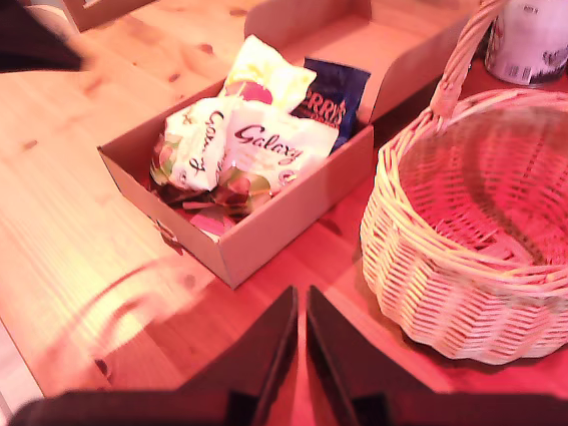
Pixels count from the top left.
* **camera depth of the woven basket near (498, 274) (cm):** 25
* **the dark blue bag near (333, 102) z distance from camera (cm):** 45
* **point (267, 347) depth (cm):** 9
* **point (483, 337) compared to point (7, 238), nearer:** point (483, 337)
